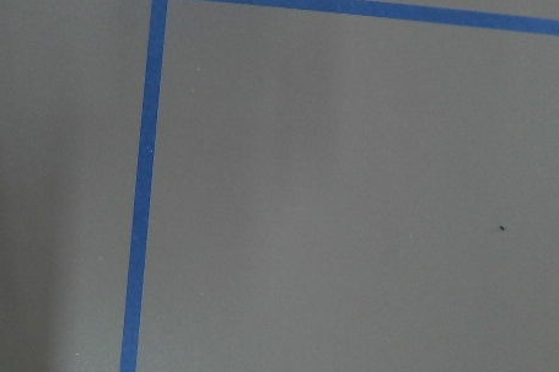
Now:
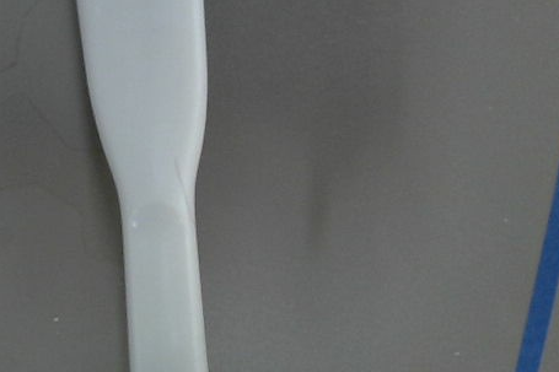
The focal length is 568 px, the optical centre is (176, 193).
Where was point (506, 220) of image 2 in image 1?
[100, 258]
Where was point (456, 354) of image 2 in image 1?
[76, 354]
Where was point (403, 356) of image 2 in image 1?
[39, 357]
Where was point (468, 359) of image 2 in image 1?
[85, 358]
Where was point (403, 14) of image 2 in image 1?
[18, 127]
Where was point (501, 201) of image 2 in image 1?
[95, 246]
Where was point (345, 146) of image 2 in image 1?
out of view
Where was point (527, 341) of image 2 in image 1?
[125, 344]
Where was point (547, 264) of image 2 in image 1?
[132, 288]
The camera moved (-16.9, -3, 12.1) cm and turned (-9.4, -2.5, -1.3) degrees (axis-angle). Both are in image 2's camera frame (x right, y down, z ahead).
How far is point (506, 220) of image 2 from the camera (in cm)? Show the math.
Same point in image 1: (100, 258)
Lens distortion: small
With the camera's turn undone = (100, 258) rotated by (9.4, 2.5, 1.3) degrees = (125, 163)
Shift in x = 125 - 506 = -381 px
Pixels from centre = 125 - 176 = -51 px
Depth = (focal length * move right - pixels from centre * move ahead) / shift = (568 * (-16.9) - (-51) * 12.1) / (-381) = (-9599.2 - (-617.1)) / (-381) = -8982.1 / (-381) = 23.6 cm
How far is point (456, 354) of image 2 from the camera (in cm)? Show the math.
Same point in image 1: (76, 354)
Lens distortion: small
With the camera's turn undone = (76, 354) rotated by (9.4, 2.5, 1.3) degrees = (102, 254)
Shift in x = 102 - 456 = -354 px
Pixels from centre = 102 - 176 = -74 px
Depth = (focal length * move right - pixels from centre * move ahead) / shift = (568 * (-16.9) - (-74) * 12.1) / (-354) = (-9599.2 - (-895.4)) / (-354) = -8703.8 / (-354) = 24.6 cm
